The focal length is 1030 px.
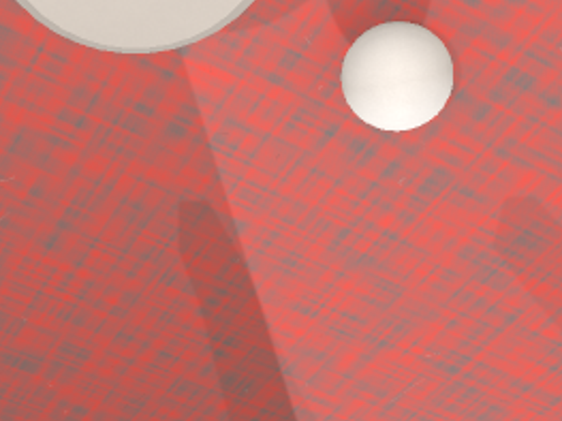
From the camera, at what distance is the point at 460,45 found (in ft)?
1.329

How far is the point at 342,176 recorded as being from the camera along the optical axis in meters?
0.440

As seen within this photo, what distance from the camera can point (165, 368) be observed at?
19.92 inches

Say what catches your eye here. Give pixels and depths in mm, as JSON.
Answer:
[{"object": "ball", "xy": [396, 75], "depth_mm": 367}]

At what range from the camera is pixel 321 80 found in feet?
1.338
